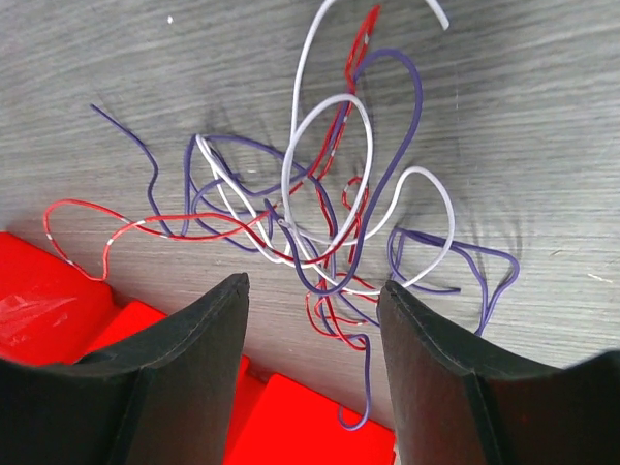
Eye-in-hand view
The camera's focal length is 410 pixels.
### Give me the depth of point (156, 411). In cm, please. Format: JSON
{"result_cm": 6.7}

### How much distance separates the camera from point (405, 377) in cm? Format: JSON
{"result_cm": 10.2}

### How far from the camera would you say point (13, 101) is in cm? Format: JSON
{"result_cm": 21.1}

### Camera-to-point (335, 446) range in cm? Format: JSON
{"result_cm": 27.3}

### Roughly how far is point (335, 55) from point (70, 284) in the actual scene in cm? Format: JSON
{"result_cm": 27.0}

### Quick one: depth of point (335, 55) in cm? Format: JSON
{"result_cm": 13.1}

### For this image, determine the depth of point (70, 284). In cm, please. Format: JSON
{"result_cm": 30.2}

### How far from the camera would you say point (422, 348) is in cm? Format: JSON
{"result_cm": 8.6}

